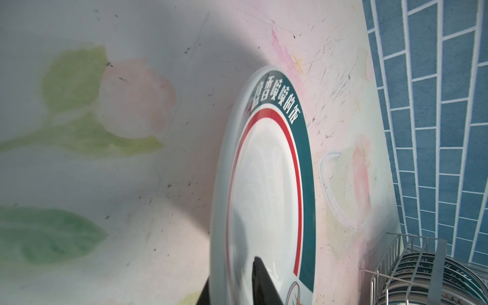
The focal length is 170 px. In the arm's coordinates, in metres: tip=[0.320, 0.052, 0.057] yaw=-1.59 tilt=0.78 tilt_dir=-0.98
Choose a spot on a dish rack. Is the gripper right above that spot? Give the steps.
Dish rack: at (424, 288)
Going straight down, the gripper lands at: (197, 236)
Gap right in the picture: about 0.388 m
Gap up in the picture: about -0.165 m
Picture right, in the arm's axes = (cos(yaw), sin(yaw)) = (cos(-1.59), sin(-1.59)) = (-0.019, -1.000)
Picture up, in the arm's axes = (-sin(yaw), cos(yaw)) = (1.000, -0.019)
Move = gap right * picture right + gap up * picture up = 0.388 * (-0.019, -1.000) + (-0.165) * (1.000, -0.019) = (-0.172, -0.385) m
New position = tip + move = (0.320, 0.052) + (-0.172, -0.385) = (0.148, -0.333) m
Distance to move = sqrt((-0.172)^2 + (-0.385)^2) = 0.422 m
Lined up (within 0.02 m)? 0.422 >= 0.02, so no
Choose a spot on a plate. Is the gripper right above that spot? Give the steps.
Plate: at (280, 196)
Going straight down, the gripper lands at: (197, 236)
Gap right in the picture: about 0.086 m
Gap up in the picture: about 0.018 m
Picture right, in the arm's axes = (cos(yaw), sin(yaw)) = (cos(-1.59), sin(-1.59)) = (-0.019, -1.000)
Picture up, in the arm's axes = (-sin(yaw), cos(yaw)) = (1.000, -0.019)
Move = gap right * picture right + gap up * picture up = 0.086 * (-0.019, -1.000) + 0.018 * (1.000, -0.019) = (0.016, -0.086) m
New position = tip + move = (0.320, 0.052) + (0.016, -0.086) = (0.336, -0.034) m
Distance to move = sqrt(0.016^2 + (-0.086)^2) = 0.087 m
Lined up (within 0.02 m)? 0.087 >= 0.02, so no
